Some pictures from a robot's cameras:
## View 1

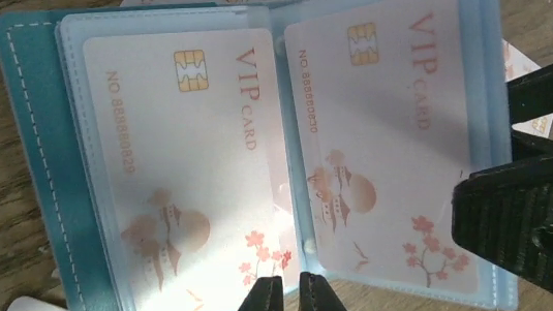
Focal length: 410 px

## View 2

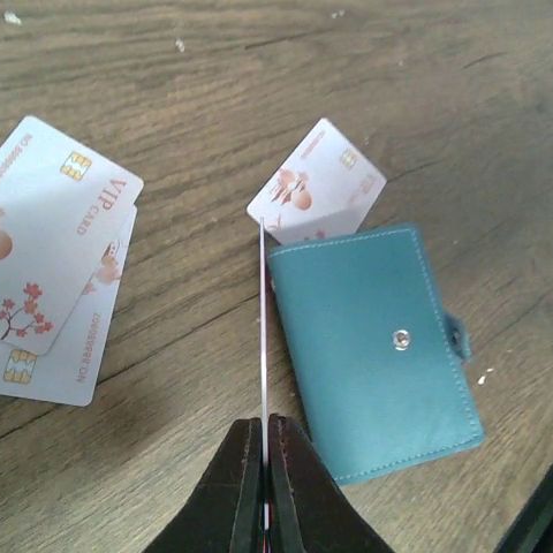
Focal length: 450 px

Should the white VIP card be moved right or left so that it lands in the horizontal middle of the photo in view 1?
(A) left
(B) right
(A)
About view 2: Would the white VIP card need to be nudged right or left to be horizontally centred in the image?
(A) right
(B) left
(A)
